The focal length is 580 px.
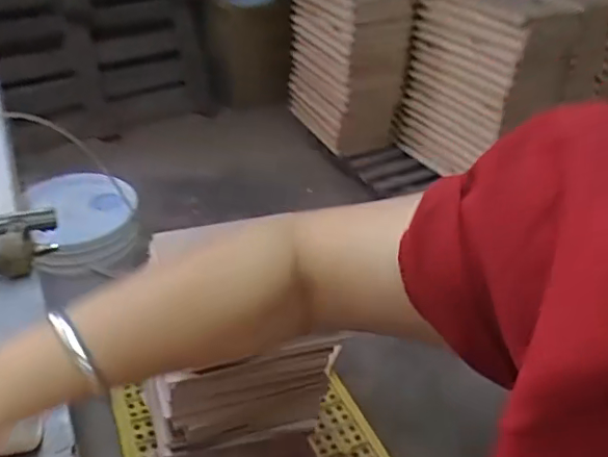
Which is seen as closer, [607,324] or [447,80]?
[607,324]

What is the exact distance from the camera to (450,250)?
26.0 centimetres

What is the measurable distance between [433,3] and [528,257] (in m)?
2.074

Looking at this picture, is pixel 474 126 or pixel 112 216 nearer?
pixel 112 216

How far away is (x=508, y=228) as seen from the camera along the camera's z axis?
0.234m

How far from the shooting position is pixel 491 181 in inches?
9.74

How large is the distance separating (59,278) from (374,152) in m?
1.271

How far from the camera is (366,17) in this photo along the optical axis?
6.227ft

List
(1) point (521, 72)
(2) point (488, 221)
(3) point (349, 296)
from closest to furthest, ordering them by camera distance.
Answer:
(2) point (488, 221) → (3) point (349, 296) → (1) point (521, 72)

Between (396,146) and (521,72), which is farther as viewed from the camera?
(396,146)

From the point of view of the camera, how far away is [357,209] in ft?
1.168

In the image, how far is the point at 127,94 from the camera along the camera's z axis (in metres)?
2.615

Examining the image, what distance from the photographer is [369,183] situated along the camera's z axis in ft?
7.252

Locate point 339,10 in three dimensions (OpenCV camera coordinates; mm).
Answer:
(119, -747, 2011)

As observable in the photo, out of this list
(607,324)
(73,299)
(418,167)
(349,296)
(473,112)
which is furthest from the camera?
(473,112)

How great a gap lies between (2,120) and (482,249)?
101.3cm

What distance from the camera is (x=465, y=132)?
2.361 m

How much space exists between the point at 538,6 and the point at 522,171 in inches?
88.52

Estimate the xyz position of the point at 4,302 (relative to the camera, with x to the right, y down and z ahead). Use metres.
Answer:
(-0.351, 0.087, 0.655)

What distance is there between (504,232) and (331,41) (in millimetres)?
1984

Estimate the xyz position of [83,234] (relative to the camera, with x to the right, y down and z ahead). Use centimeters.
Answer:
(-54.2, 1.5, 138.9)

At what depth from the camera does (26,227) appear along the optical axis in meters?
0.737

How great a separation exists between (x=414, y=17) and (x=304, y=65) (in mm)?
464
